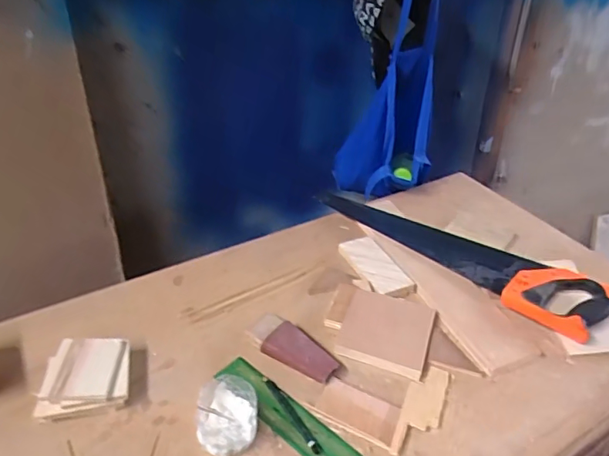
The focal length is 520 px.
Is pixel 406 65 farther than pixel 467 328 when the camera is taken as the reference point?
Yes

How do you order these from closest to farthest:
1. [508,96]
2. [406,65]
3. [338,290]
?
[338,290]
[406,65]
[508,96]

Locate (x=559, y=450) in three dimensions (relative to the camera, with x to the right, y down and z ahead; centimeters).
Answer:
(29.4, 25.6, 59.4)

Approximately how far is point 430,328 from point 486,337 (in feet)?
0.244

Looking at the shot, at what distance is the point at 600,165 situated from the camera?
1.554 m

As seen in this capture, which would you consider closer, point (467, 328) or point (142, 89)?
point (467, 328)

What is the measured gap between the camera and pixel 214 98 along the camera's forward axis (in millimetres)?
1201

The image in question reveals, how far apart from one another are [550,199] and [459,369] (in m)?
1.055

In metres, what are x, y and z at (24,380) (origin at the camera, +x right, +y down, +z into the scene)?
(-0.351, 0.191, 0.645)

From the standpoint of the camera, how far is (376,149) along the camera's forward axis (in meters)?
1.026

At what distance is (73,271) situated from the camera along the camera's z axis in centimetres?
96.9

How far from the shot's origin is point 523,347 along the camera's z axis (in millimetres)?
697

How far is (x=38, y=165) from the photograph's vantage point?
89.1 cm

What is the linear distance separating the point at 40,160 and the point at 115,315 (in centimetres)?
34.8

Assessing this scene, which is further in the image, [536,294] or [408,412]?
[536,294]

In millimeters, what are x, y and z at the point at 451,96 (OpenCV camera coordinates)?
(347, -311, 1219)

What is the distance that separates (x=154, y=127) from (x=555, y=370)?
0.817 meters

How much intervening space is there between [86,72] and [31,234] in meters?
0.305

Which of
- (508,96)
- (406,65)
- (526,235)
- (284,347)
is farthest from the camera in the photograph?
(508,96)

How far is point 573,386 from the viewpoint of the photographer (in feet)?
2.162

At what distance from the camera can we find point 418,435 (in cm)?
59.6

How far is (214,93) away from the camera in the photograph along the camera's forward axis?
1192 millimetres

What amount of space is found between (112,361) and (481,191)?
0.734 metres
